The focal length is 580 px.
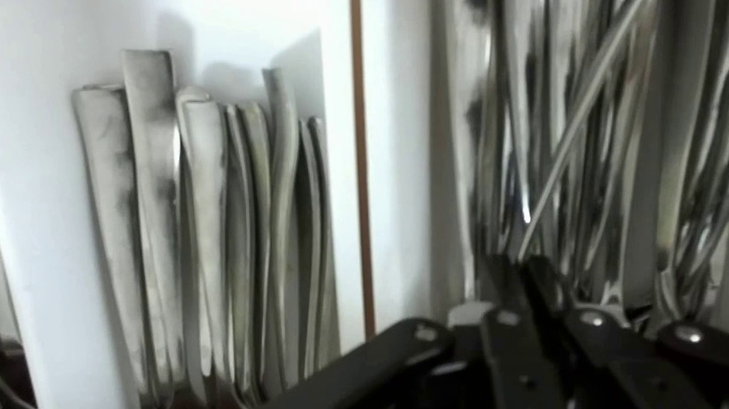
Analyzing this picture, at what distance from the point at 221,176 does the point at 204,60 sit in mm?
41

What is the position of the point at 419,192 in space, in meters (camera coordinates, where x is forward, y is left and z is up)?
(0.179, -0.017, 0.004)

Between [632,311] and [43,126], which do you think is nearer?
[632,311]

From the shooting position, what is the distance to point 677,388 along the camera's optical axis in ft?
0.301

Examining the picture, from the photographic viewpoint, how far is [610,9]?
0.165 meters

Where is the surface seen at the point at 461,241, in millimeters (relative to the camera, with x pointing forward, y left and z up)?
(189, -32, -12)

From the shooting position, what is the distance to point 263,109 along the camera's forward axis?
21.1cm

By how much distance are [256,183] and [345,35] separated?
0.252 feet

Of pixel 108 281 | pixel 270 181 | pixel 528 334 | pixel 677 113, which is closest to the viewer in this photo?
pixel 528 334

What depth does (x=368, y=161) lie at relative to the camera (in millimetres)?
163

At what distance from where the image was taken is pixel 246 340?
222 millimetres

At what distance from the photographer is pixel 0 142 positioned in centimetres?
19.9

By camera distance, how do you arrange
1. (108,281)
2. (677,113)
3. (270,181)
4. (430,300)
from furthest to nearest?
1. (108,281)
2. (270,181)
3. (430,300)
4. (677,113)

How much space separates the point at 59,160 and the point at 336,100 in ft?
0.384

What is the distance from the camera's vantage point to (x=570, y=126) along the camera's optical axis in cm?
16.6

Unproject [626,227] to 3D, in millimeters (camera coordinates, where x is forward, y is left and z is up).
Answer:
(177, -82, -7)

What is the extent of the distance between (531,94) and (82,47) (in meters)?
0.160

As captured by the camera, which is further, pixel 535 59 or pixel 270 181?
pixel 270 181

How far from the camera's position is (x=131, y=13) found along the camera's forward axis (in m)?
0.217

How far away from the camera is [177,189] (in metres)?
0.217

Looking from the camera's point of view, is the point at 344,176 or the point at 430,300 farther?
the point at 430,300

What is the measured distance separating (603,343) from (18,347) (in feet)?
0.762

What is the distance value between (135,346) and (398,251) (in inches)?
4.98
